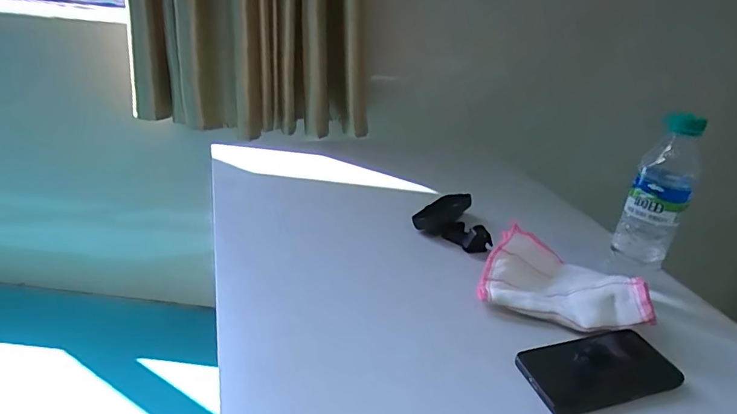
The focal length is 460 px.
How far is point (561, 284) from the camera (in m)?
0.519
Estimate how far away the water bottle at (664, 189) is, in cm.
53.8
